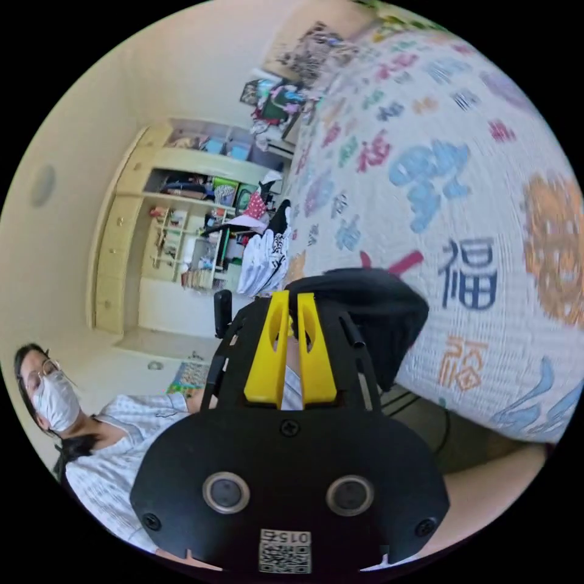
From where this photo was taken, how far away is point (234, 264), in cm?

239.6 cm

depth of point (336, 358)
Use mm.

73 mm

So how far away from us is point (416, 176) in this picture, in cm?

19.4 cm

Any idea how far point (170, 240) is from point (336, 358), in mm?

3068 mm

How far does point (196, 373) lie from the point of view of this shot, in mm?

1670 mm

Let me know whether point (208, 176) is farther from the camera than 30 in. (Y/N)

Y

